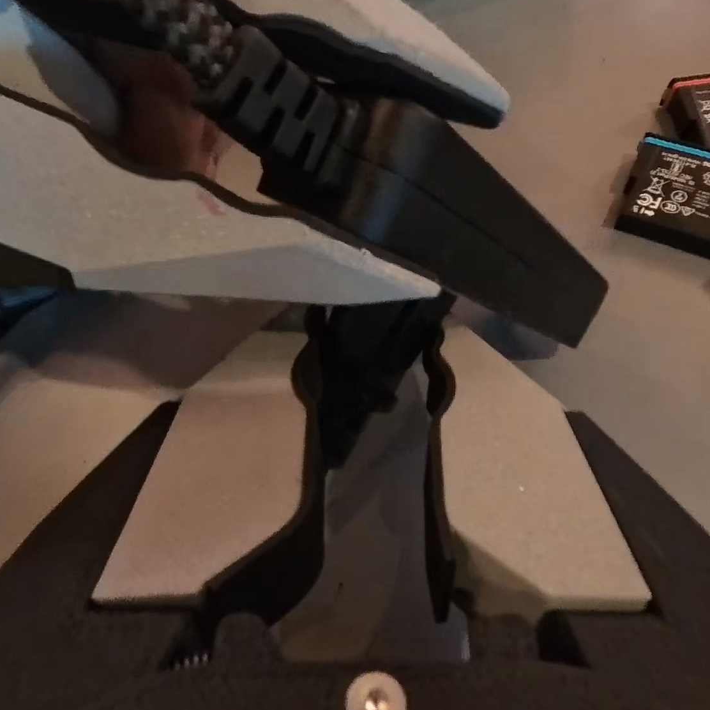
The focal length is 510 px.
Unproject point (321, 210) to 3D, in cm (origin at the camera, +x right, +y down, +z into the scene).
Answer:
(-0.6, -2.6, 9.2)

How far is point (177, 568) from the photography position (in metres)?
0.067

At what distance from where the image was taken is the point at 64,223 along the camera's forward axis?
9.0cm

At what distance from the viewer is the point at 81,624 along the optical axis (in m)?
0.062

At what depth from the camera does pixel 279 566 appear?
0.228 feet

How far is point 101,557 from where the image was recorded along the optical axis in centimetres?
6.9

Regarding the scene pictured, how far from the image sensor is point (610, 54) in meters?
0.240

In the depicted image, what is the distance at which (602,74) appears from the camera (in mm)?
235

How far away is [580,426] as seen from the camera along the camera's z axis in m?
0.089

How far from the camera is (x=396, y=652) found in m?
0.150
